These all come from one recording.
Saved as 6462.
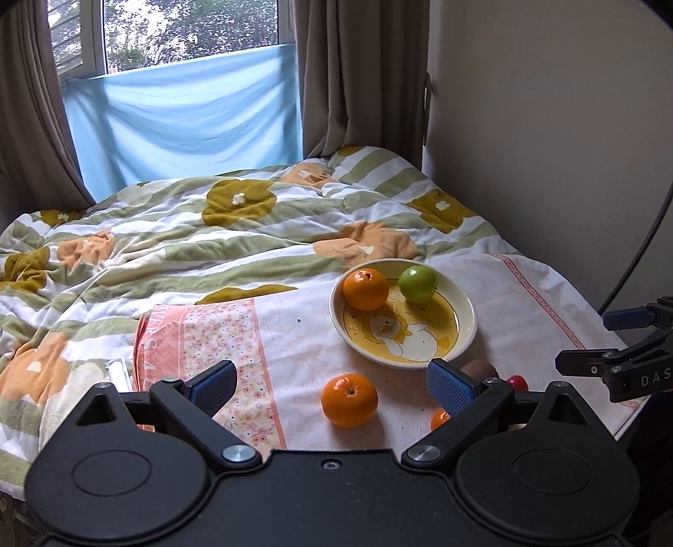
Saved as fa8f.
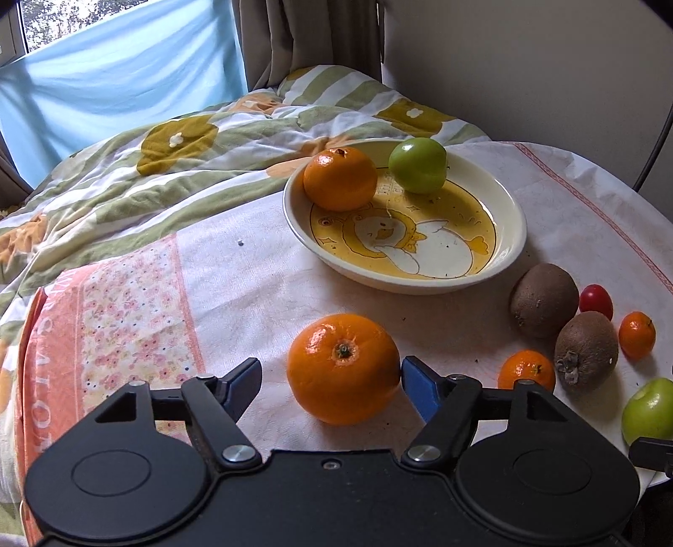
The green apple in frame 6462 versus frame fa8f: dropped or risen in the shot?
Dropped.
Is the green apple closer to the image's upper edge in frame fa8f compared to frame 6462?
Yes.
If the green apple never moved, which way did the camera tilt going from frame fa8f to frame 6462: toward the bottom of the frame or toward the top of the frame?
Toward the top of the frame.
